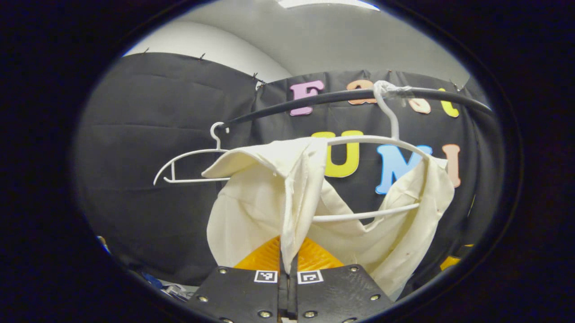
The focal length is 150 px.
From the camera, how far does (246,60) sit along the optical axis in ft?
4.501

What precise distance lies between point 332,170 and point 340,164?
0.060 m

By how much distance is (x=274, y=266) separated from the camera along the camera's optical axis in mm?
74

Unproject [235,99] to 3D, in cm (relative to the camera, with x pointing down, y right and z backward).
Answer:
(-65.9, -45.6, -109.4)

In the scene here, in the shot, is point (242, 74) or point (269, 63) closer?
point (242, 74)

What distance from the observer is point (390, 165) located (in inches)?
25.45

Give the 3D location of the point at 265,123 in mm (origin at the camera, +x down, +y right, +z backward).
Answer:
(-372, -170, -1093)

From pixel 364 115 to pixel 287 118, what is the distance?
1.845 ft

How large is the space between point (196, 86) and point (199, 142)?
540 mm

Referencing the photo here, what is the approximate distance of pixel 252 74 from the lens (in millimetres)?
1411

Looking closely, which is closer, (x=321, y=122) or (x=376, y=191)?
(x=376, y=191)

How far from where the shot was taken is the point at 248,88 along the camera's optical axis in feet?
3.969

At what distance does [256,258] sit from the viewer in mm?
83

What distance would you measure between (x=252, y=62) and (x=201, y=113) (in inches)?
53.31

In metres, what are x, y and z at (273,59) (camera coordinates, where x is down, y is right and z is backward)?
(-2.106, -0.233, -1.881)

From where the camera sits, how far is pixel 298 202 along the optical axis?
100 mm

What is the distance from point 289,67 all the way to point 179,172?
8.788 feet

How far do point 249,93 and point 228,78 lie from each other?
28.0 centimetres

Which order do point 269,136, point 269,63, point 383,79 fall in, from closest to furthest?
point 383,79
point 269,136
point 269,63

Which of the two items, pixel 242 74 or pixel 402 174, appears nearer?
pixel 402 174

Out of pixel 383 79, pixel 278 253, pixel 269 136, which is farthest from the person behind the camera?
pixel 269 136

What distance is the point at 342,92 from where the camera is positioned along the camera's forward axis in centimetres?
18.7

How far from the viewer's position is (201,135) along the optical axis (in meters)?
0.838
